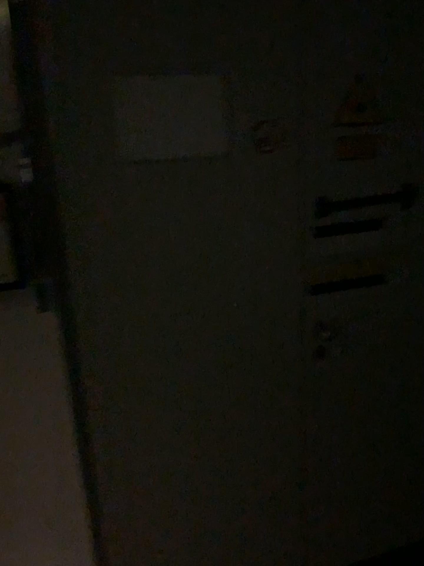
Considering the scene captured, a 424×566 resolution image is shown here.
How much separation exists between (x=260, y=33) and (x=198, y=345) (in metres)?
0.89

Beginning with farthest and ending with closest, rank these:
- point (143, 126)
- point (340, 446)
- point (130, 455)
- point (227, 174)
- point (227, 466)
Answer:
point (340, 446)
point (227, 466)
point (130, 455)
point (227, 174)
point (143, 126)

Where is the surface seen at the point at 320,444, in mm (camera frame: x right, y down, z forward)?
(383, 587, 1646)

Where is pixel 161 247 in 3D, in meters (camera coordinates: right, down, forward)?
(-0.14, -0.08, 1.31)

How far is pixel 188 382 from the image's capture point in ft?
4.72

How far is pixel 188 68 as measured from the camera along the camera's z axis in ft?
4.00

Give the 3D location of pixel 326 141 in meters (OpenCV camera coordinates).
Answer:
(0.34, -0.40, 1.38)

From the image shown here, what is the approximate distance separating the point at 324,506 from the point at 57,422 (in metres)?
1.02

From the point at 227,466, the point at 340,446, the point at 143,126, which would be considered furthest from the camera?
the point at 340,446

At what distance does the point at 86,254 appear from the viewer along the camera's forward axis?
126cm

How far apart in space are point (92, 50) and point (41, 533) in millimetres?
1375

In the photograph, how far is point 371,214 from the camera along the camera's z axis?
4.89 feet

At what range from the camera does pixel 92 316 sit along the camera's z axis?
51.3 inches

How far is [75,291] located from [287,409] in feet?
2.61

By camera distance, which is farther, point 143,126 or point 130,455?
point 130,455

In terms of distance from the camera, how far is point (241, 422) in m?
1.53

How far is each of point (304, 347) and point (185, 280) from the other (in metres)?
0.47

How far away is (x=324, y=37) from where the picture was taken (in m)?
1.30

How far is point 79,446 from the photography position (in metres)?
1.39

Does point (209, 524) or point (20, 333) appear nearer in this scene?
point (20, 333)

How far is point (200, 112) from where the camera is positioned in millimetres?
1253

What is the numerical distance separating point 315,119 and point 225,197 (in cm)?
35
